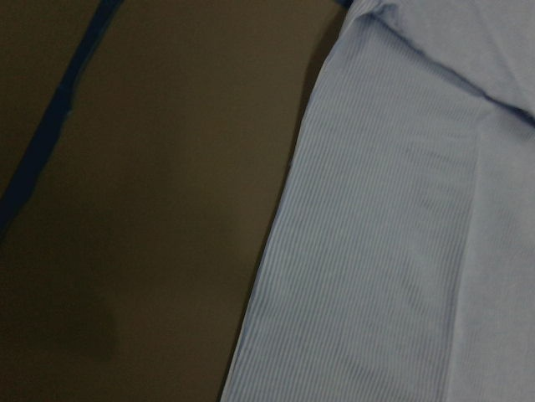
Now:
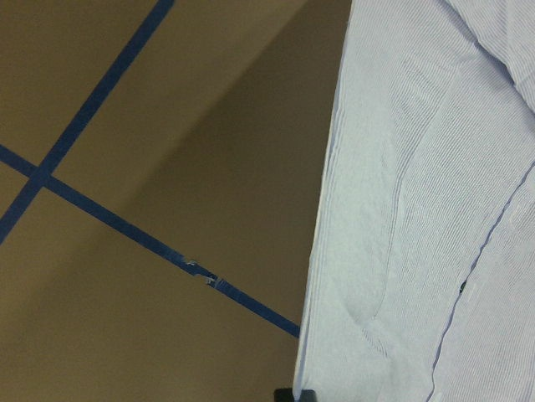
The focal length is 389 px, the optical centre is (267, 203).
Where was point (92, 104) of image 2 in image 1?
out of view
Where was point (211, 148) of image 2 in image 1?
out of view
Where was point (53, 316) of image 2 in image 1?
out of view
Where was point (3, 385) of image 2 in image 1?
out of view
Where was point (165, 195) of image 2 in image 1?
out of view
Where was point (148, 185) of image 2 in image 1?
out of view
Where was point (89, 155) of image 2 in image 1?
out of view
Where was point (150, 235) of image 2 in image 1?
out of view
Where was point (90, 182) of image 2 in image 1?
out of view
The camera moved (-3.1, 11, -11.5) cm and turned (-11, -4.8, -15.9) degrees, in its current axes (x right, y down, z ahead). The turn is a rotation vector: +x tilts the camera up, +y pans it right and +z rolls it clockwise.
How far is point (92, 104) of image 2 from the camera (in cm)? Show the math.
Same point in image 1: out of view, so can't triangulate
Estimated depth: about 28.4 cm
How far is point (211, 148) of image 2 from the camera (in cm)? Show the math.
Same point in image 1: out of view, so can't triangulate
Estimated depth: about 31.3 cm
